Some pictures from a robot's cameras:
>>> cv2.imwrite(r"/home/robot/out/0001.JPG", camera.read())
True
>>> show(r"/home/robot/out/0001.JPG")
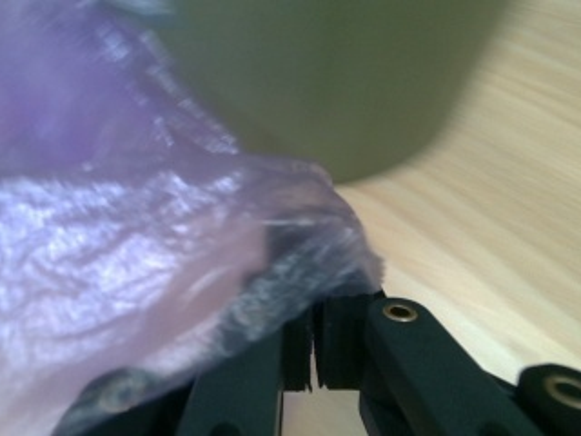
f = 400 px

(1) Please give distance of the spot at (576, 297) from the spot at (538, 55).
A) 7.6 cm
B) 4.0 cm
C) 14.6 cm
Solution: C
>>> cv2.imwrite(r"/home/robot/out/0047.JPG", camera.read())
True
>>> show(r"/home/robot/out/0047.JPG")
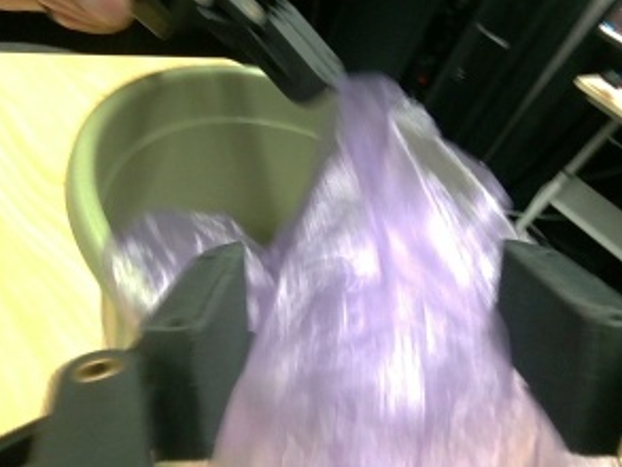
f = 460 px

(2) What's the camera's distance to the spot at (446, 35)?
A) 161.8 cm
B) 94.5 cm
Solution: A
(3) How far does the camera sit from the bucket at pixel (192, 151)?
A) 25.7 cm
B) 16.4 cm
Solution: A
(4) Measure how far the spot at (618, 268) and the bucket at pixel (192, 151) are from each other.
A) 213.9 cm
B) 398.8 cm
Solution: A
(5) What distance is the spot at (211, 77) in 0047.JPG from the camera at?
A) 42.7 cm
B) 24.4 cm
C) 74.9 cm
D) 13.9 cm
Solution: B
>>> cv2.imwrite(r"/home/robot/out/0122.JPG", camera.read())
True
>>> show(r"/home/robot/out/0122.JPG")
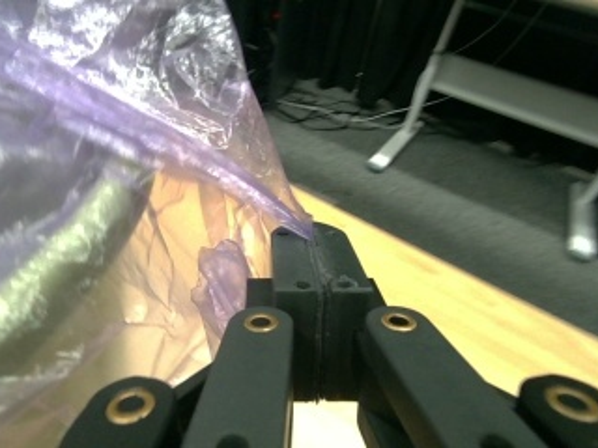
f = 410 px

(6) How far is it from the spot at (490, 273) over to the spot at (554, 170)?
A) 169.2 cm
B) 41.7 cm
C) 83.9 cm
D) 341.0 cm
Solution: C
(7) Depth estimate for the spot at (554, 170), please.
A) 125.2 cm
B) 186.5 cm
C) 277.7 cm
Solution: B
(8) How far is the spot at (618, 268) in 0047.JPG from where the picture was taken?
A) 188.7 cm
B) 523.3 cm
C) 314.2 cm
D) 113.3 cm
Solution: A
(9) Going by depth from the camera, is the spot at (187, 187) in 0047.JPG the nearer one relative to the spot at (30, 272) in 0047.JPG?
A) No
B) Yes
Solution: B
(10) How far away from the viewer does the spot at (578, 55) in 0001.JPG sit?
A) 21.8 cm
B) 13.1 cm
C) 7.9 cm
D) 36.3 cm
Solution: A
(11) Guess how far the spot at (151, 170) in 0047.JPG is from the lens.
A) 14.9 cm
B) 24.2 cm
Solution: B
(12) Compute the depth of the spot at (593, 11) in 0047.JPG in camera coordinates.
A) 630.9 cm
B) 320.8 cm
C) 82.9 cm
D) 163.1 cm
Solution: D
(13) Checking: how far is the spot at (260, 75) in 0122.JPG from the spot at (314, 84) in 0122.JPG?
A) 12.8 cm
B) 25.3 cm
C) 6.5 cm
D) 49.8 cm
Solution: D
